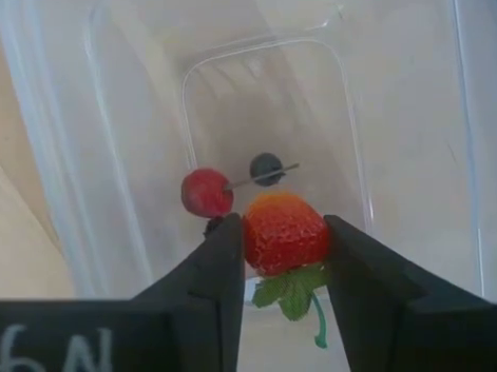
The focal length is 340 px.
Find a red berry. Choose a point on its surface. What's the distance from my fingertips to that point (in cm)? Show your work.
Where the fingertips would meet: pixel (279, 240), depth ≈ 10.9 cm
Red berry: pixel (206, 198), depth ≈ 15.0 cm
Forward = object depth - fingertip depth = 15.0 - 10.9 = 4.1 cm
Right of the fingertips ≈ -2.8 cm
Down from the fingertips ≈ -1.1 cm
Straight-line distance = sqrt(forward^2 + right^2 + down^2) = sqrt(4.1^2 + (-2.8)^2 + (-1.1)^2) = 5.1 cm
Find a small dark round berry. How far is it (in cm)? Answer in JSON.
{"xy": [264, 164], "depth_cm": 15.9}
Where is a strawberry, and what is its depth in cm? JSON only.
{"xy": [285, 230], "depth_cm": 9.0}
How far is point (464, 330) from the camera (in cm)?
4.3
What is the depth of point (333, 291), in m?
0.09
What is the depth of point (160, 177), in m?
0.16
